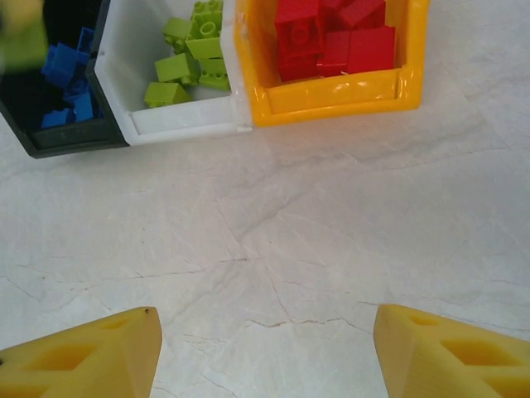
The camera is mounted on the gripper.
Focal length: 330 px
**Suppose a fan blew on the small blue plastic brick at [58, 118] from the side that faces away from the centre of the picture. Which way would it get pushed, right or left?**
right

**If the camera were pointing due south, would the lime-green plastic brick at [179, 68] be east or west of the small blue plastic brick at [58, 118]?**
west

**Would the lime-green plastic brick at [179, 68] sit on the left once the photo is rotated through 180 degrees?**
no

